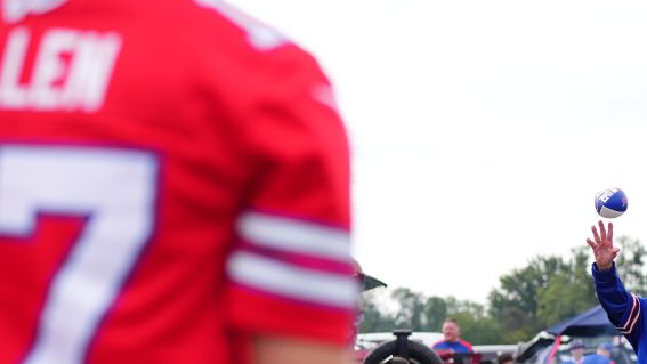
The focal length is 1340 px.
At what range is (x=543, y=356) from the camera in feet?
93.3

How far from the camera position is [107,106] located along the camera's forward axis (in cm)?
133

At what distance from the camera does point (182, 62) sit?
1.35 metres

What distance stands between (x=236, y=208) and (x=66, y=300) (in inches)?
7.7

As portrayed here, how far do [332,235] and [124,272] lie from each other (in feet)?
0.68

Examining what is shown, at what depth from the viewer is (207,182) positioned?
133 cm

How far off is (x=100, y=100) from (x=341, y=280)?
298 mm

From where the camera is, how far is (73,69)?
4.46 feet

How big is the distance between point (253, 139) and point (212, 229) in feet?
0.33

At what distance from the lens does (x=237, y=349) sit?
1.37 m

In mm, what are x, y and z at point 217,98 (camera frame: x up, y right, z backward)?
(82, -105, -1330)

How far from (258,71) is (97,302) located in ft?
0.93

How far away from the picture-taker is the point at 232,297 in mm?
1330

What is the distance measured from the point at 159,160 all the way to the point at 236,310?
0.17m

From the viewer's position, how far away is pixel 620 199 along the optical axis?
787 cm

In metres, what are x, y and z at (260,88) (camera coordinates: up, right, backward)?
(0.09, -0.06, -1.35)

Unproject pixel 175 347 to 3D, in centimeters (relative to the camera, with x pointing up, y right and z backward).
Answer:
(-16, -15, -132)

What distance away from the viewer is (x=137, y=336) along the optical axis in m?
1.30
